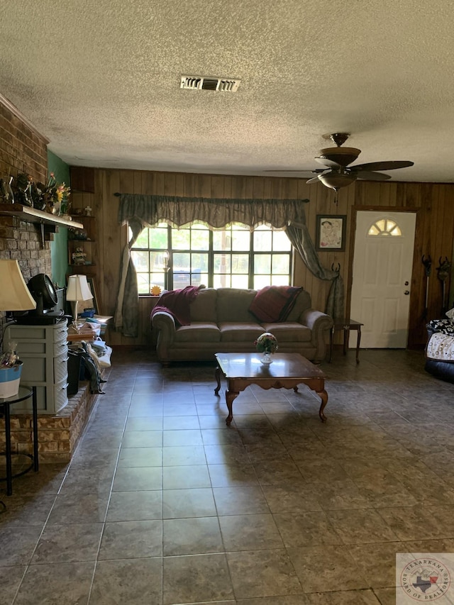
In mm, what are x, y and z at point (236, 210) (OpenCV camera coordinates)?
(135, -1300, 6238)

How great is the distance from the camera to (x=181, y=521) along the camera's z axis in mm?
2404

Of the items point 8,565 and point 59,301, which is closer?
point 8,565

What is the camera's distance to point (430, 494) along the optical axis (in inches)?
107

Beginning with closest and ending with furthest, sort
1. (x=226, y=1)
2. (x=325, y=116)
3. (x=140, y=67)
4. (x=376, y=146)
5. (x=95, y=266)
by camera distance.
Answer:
(x=226, y=1) < (x=140, y=67) < (x=325, y=116) < (x=376, y=146) < (x=95, y=266)

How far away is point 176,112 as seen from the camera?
11.1 ft

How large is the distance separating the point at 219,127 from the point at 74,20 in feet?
6.23

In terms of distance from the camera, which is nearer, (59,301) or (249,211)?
(59,301)

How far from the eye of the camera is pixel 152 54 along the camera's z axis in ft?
7.77

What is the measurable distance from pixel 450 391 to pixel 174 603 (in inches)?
152

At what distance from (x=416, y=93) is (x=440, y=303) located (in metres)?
4.57

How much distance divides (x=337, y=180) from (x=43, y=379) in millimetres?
2733

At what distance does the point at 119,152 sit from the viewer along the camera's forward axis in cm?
485

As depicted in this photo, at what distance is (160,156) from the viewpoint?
506 centimetres

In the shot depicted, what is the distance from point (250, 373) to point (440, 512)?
1750 millimetres

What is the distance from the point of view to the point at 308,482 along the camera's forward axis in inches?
111

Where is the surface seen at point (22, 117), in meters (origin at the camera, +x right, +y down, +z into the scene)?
(-1.63, -1.47, 3.53)

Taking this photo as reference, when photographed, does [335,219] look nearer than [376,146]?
No

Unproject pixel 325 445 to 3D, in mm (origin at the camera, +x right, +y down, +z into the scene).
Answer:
(752, 1088, 3361)

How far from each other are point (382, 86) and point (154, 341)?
4.38 meters

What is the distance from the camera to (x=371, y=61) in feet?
7.76

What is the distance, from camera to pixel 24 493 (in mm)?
2643

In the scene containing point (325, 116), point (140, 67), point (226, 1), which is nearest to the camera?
point (226, 1)
